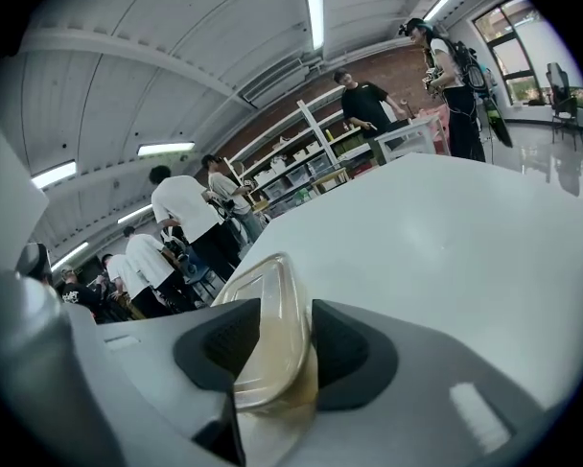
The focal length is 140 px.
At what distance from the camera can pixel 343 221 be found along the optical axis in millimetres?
309

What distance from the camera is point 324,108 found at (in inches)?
99.03

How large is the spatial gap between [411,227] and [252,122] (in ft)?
13.32

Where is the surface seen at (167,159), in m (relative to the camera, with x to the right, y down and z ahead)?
(-2.821, -1.689, 2.467)

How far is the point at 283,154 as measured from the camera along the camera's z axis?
2.92m

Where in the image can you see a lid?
(270,323)

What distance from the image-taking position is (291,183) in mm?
3059

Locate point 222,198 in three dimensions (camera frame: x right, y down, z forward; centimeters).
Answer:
(-86.7, -43.8, 170.8)

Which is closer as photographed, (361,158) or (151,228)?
(361,158)

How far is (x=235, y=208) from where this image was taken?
70.61 inches

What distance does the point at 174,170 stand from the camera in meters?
3.04

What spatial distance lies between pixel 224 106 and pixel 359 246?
364.9cm

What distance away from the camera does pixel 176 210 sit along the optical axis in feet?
3.68

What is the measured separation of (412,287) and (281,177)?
3252 mm

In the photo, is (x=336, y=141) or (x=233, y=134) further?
(x=233, y=134)

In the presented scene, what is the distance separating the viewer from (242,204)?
1.82 m

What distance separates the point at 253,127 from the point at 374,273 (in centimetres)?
404.5

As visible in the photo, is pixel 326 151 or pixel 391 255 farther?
pixel 326 151
